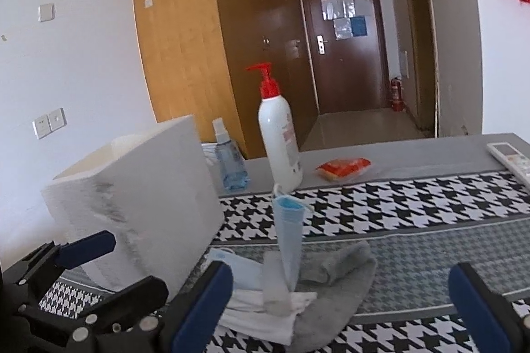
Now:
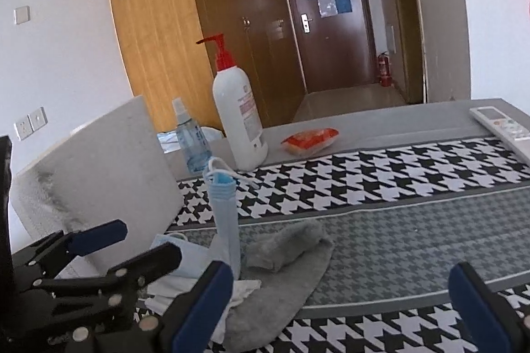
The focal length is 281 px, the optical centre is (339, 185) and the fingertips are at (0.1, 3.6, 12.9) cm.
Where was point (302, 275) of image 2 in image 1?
[352, 288]
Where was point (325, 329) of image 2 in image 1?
[375, 332]
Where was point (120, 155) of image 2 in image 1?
[173, 171]
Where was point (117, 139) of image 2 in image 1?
[170, 156]
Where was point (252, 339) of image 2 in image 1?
[314, 342]
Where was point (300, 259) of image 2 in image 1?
[350, 274]
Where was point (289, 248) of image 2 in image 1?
[343, 265]
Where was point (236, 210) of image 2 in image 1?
[300, 231]
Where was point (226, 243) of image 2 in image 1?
[290, 260]
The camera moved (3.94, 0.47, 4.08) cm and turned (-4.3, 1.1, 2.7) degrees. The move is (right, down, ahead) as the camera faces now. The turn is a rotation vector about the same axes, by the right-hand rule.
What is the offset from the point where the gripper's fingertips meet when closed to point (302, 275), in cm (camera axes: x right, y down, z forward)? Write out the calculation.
Same point in image 1: (352, 288)
Lens distortion: small
Without the rotation = (352, 288) rotated by (4.3, -1.1, -2.7) degrees = (351, 264)
Shift in x = 351 − 302 = 49 px
Pixels from centre = 351 − 339 = 12 px
Depth = (focal length × move right − pixels from centre × move ahead) / shift = (281 × 3.94 − 12 × 4.08) / 49 = (1107.14 − 48.96) / 49 = 1058.18 / 49 = 21.6 cm
Right of the camera ≈ -3.0 cm
Down from the camera ≈ 7.2 cm
From the fingertips = (right, down, depth) − fingertips = (-3.0, 7.2, 21.6) − (0.1, 3.6, 12.9) = (-3.1, 3.6, 8.7) cm
Between the fingers? no
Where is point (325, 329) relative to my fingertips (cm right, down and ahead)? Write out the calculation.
Same point in image 1: (375, 332)
Lens distortion: too large to triangulate
Estimated depth ≈ 17.1 cm
Right of the camera ≈ -1.0 cm
Down from the camera ≈ 9.6 cm
From the fingertips = (right, down, depth) − fingertips = (-1.0, 9.6, 17.1) − (0.1, 3.6, 12.9) = (-1.1, 6.0, 4.2) cm
Between the fingers? no
